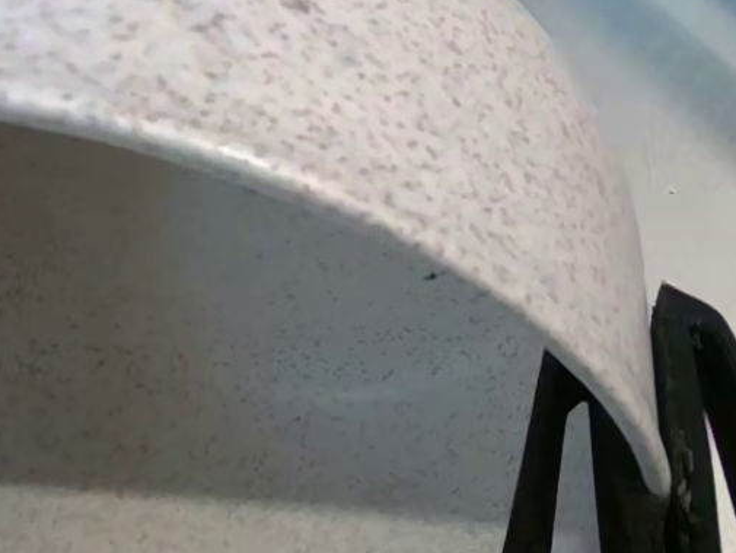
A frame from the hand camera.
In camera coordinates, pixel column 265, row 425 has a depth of 20 cm.
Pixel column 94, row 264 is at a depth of 19 cm.
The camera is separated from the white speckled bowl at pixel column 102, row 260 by 19 cm.
